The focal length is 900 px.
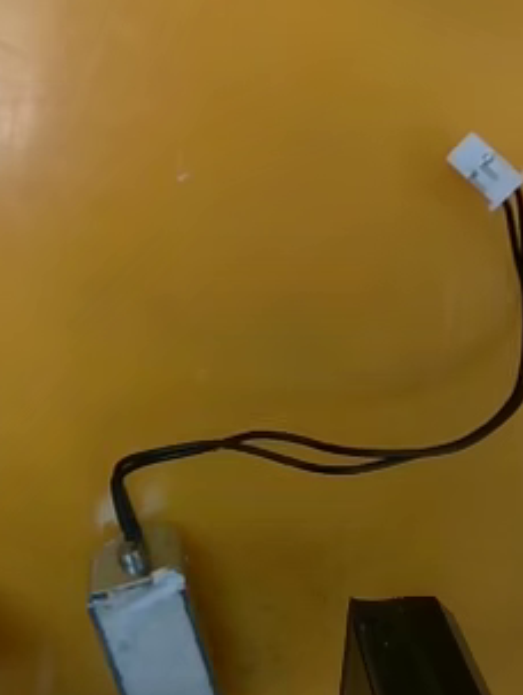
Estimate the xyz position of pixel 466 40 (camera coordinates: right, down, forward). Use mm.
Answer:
(24, -36, 105)

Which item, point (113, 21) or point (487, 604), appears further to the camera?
point (487, 604)

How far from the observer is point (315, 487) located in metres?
0.115

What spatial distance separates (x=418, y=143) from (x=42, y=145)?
1.75 inches

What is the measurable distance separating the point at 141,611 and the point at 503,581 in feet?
0.149

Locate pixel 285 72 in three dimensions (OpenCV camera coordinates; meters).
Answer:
(0.003, -0.032, 0.103)

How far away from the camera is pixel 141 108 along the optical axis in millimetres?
102

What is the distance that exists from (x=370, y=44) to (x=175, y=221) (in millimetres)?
31

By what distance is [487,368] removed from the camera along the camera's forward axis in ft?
0.373

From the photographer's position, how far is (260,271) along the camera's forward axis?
108 millimetres

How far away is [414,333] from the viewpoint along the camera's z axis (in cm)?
11.2

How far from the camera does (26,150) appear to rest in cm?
10.2

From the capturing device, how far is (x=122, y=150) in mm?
103

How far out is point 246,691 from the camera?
0.393 feet

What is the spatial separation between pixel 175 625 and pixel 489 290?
0.053 meters

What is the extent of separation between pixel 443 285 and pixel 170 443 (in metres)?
0.038

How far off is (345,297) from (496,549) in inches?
1.44

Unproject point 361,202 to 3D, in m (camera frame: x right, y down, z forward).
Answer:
(0.012, -0.017, 0.108)

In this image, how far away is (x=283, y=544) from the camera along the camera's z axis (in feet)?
0.381
